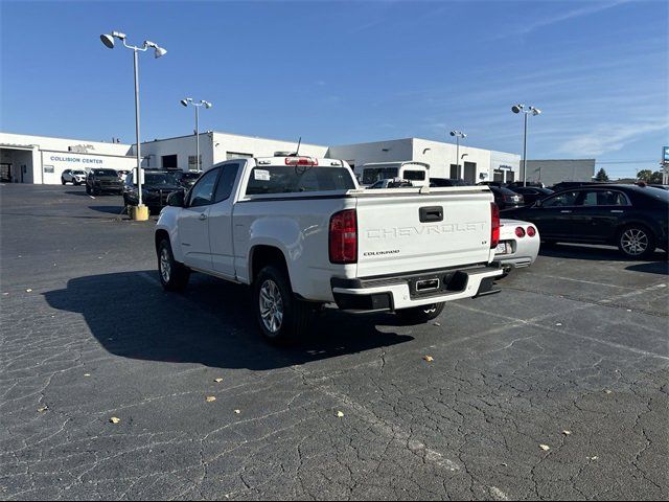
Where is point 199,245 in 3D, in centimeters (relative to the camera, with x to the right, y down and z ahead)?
(-183, -8, 685)

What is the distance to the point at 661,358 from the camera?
5.01m

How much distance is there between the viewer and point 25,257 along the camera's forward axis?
11.6 meters

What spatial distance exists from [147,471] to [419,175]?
848 inches

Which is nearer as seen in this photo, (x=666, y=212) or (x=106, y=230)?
(x=666, y=212)

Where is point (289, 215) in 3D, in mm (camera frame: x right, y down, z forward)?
(-434, -334, 4844)

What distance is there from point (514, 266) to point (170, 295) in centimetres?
558

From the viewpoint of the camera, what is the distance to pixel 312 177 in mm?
6562

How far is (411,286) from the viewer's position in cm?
459

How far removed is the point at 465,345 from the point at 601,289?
3.98 metres

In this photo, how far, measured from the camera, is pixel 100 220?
2091 centimetres

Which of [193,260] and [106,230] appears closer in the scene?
[193,260]

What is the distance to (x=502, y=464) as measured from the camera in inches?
123

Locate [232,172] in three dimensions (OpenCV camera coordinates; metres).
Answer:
(-1.28, -0.99, 6.36)

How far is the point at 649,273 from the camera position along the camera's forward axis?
939cm

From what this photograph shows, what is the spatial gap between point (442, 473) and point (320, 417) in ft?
3.42

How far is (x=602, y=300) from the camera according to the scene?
738 cm

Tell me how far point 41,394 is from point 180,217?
3.64 metres

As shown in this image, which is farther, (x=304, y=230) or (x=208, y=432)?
(x=304, y=230)

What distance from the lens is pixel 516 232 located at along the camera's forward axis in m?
8.39

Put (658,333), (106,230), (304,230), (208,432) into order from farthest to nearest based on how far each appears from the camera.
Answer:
(106,230) → (658,333) → (304,230) → (208,432)

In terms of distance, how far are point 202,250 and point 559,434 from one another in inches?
190

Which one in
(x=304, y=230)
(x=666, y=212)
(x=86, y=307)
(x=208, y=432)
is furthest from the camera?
(x=666, y=212)
